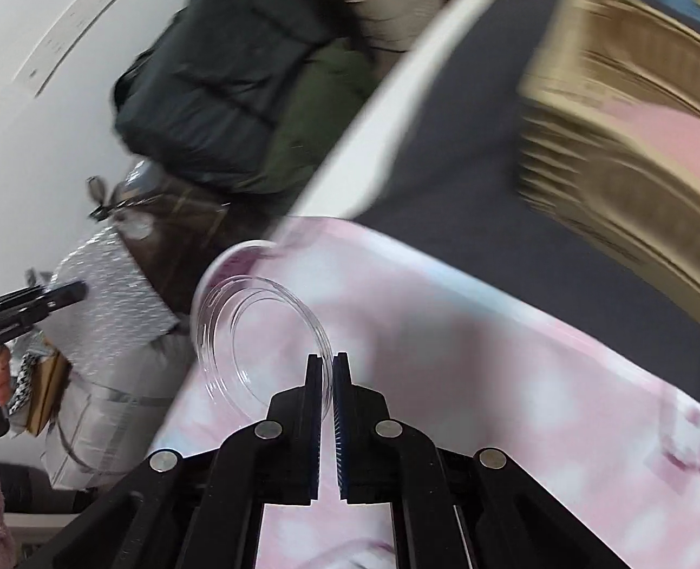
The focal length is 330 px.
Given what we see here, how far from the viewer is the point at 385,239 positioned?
24.0cm

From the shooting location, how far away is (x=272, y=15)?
56.9 cm

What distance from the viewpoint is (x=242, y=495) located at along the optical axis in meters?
0.05

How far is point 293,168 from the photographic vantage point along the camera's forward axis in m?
0.75

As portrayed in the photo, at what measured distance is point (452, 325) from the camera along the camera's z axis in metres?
0.22

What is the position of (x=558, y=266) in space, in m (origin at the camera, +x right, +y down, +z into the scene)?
(0.151, -0.013, 0.207)

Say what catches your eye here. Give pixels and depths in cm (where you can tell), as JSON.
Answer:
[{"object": "clear round plastic lid", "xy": [255, 335]}, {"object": "pink blanket", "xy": [493, 357], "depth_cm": 20.4}]

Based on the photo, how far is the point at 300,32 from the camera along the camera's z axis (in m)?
0.63

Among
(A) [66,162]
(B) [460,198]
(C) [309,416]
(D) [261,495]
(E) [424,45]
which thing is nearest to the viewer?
(D) [261,495]

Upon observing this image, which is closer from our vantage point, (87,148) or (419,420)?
(419,420)

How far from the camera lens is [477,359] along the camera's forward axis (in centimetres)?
20.7

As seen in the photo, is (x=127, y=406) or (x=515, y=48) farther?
(x=127, y=406)

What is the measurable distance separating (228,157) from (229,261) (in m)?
0.24

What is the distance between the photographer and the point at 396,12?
2.646 feet

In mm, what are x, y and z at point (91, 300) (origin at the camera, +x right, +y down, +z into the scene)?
(-246, 15, 249)

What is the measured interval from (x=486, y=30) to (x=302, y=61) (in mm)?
539

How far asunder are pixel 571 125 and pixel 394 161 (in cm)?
17.0

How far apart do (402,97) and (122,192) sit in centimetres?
74.5
